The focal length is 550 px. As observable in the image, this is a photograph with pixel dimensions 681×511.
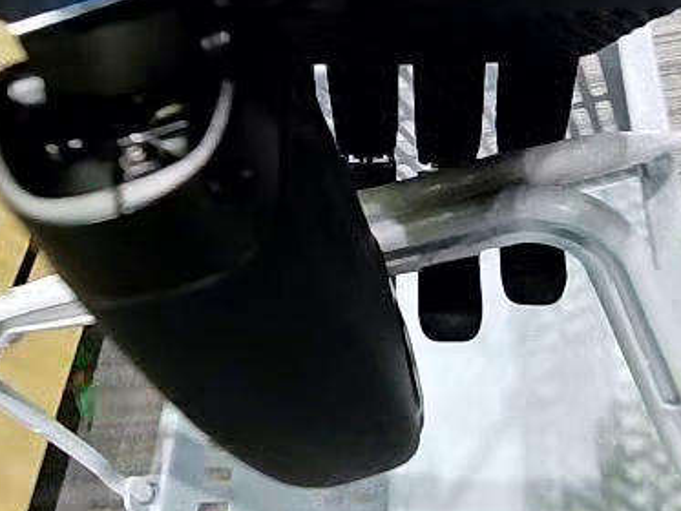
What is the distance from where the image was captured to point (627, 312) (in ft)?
0.323

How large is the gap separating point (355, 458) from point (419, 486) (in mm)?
317

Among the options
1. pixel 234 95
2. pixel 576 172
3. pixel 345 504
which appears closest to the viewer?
pixel 234 95

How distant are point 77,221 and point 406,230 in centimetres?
5.2

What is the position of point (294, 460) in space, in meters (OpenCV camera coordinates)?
(-0.007, 0.034, 0.095)

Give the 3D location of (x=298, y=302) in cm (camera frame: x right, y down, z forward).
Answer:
(-0.5, 0.6, 7.0)

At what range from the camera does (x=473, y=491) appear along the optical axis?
372 millimetres

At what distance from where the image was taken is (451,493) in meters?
0.376

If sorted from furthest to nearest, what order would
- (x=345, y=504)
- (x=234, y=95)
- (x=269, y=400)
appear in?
1. (x=345, y=504)
2. (x=269, y=400)
3. (x=234, y=95)

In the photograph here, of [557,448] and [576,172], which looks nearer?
[576,172]

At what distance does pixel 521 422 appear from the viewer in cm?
38.3

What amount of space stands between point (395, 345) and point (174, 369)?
0.032m

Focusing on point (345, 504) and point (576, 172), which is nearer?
point (576, 172)

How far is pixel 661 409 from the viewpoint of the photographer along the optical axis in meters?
0.110

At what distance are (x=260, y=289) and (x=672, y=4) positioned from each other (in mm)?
57

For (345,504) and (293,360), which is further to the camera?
(345,504)

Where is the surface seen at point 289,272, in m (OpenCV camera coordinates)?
(-0.006, 0.002, 0.067)

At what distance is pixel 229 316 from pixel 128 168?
0.065ft

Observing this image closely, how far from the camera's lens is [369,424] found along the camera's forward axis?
0.301 feet

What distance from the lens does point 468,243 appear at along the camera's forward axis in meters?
0.095

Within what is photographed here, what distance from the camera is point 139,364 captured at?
0.074m

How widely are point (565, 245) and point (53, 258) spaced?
76 millimetres

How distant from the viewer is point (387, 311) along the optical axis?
0.274 feet
